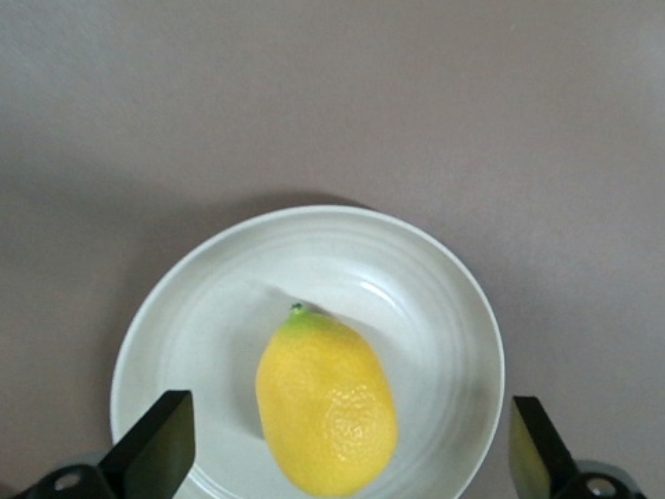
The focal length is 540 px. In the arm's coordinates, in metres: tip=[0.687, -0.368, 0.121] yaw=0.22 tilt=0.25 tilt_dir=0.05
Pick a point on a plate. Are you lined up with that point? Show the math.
Plate: at (410, 275)
Where the gripper would land: (320, 335)
Gap right in the picture ≈ 0.051 m
Gap up in the picture ≈ 0.017 m
Picture right, in the arm's axes = (cos(yaw), sin(yaw)) = (cos(0.22), sin(0.22)) = (0.976, 0.218)
Picture up, in the arm's axes = (-sin(yaw), cos(yaw)) = (-0.218, 0.976)
Move = gap right × picture right + gap up × picture up = 0.051 × (0.976, 0.218) + 0.017 × (-0.218, 0.976) = (0.046, 0.028) m
Target = tip + move = (0.687, -0.368) + (0.046, 0.028) = (0.733, -0.340) m
Distance to move = √(0.046² + 0.028²) = 0.054 m
Lined up (within 0.02 m)? 0.054 ≥ 0.02, so no
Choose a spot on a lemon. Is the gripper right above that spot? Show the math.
Lemon: at (329, 399)
Where the gripper would land: (320, 335)
Gap right in the picture ≈ 0.000 m
Gap up in the picture ≈ -0.023 m
Picture right, in the arm's axes = (cos(yaw), sin(yaw)) = (cos(0.22), sin(0.22)) = (0.976, 0.218)
Picture up, in the arm's axes = (-sin(yaw), cos(yaw)) = (-0.218, 0.976)
Move = gap right × picture right + gap up × picture up = 0.000 × (0.976, 0.218) + (-0.023) × (-0.218, 0.976) = (0.005, -0.022) m
Target = tip + move = (0.687, -0.368) + (0.005, -0.022) = (0.692, -0.390) m
Distance to move = √(0.005² + (-0.022)²) = 0.023 m
Lined up (within 0.02 m)? 0.023 ≥ 0.02, so no
